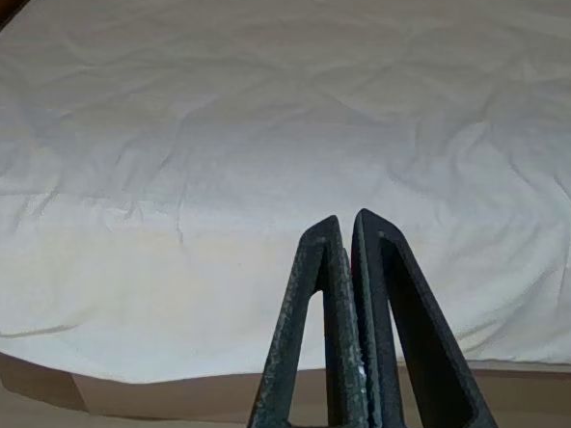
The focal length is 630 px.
I want to know how far the surface at x=185, y=156 is from the camera. Measure in centimetres.
Answer:
Approx. 77.3 cm
Say the depth of the surface at x=478, y=173. Measure in centimetres.
Answer:
Approx. 72.6 cm
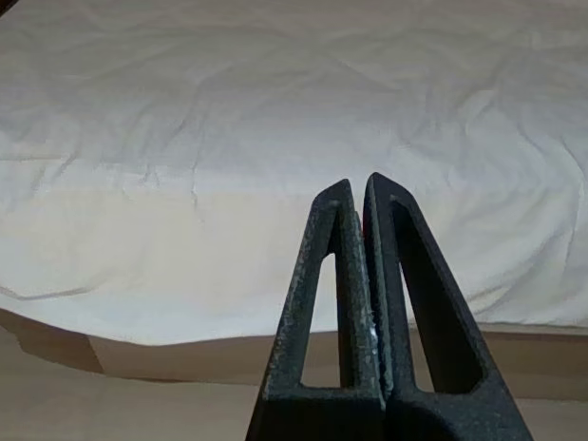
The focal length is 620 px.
I want to know how far the surface at x=60, y=185 is from the camera. Measure in centimetres.
Answer:
Approx. 75.5 cm
Say the depth of the surface at x=559, y=384. Measure in centimetres.
Answer:
Approx. 106.9 cm
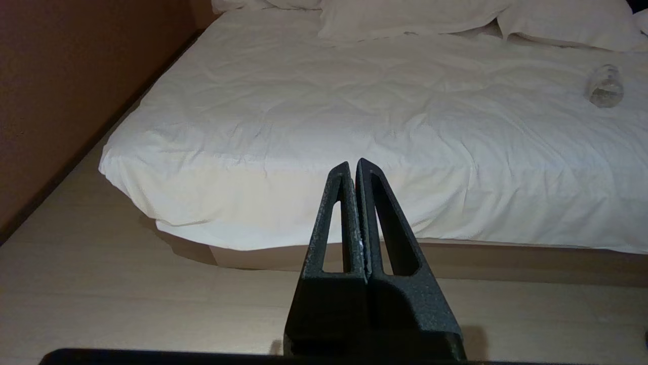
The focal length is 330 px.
I want to know how far the surface at x=103, y=22 is from the camera. Measure in centimetres.
Answer:
Approx. 171.6 cm
Say the depth of the surface at x=633, y=42. Measure in centimetres.
Answer:
Approx. 101.9 cm
